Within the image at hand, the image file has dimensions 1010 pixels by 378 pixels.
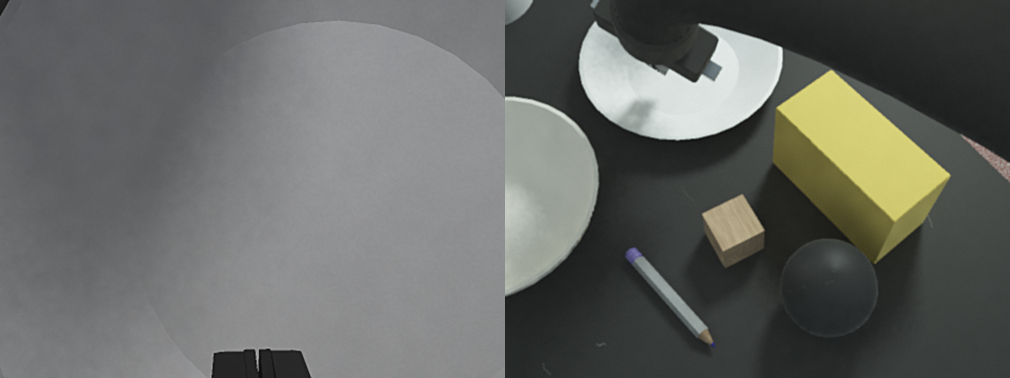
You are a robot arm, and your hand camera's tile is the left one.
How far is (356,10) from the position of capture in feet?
0.401

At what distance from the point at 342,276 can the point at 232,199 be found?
0.106ft

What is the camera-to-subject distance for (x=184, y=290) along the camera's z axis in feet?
0.468

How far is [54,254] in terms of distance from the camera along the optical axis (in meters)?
0.140

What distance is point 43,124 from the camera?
0.133m

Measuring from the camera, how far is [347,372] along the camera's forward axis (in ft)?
0.441

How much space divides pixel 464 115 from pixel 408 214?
0.97 inches

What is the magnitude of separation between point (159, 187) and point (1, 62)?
0.048m

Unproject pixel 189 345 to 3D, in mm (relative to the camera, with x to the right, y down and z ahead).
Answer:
(-17, 42, 144)

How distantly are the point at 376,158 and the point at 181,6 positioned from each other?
2.24 inches

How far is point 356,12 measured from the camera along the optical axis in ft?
0.401

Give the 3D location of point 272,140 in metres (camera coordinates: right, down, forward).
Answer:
(0.005, -0.012, 0.132)

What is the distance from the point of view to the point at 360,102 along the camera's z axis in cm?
12.5

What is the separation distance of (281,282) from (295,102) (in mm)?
44

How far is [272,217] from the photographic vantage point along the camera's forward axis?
5.28 inches

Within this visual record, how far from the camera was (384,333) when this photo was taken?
131 mm

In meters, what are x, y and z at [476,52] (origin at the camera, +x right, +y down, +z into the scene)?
(0.046, -0.028, 0.117)
